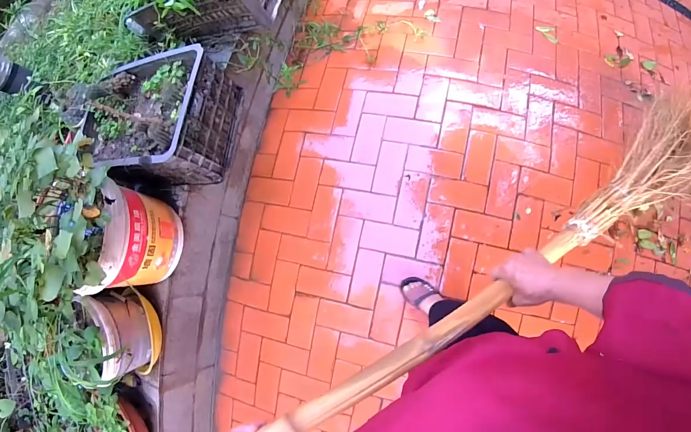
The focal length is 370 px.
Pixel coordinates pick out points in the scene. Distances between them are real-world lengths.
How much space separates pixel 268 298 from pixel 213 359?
0.349 m

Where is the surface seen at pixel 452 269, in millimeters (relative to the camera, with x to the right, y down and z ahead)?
(347, 170, 1140)

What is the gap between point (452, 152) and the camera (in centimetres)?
121.7

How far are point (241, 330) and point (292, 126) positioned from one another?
0.807 m

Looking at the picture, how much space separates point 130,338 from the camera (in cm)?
87.0

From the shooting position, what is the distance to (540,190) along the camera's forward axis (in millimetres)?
1109

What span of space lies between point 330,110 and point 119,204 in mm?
841

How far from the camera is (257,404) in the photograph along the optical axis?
48.80 inches

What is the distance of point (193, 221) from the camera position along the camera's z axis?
113.1cm

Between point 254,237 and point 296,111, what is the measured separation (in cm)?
51.0

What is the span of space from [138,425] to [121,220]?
0.658m

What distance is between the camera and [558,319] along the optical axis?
1.010 m

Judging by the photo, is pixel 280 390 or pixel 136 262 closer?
pixel 136 262

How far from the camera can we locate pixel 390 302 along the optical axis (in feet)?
4.073

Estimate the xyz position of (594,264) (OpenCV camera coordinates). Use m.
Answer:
(0.830, 0.135, 1.006)

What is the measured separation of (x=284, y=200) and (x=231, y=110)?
0.428m

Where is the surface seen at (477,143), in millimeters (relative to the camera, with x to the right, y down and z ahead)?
(449, -262, 1198)

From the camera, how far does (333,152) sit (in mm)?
1324

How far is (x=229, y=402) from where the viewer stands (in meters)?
1.278
